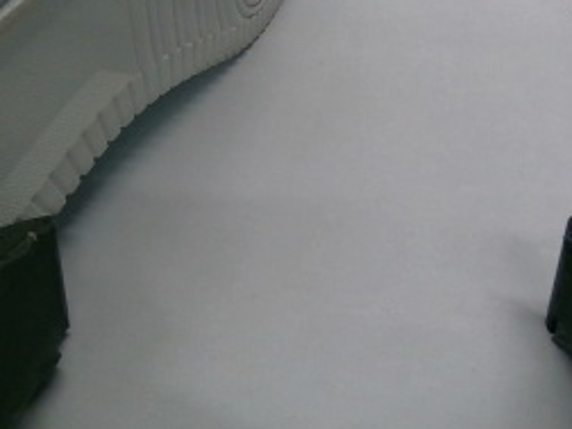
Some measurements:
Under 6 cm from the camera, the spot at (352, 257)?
No.

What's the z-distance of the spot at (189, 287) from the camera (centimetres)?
~10.2 cm.

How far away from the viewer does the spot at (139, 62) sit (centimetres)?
~10.9 cm.

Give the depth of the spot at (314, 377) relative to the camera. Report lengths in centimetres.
~9.1 cm.

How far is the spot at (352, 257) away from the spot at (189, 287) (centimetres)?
~3.6 cm.

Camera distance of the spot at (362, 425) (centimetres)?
~8.6 cm.

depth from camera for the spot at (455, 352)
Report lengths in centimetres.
~9.5 cm.

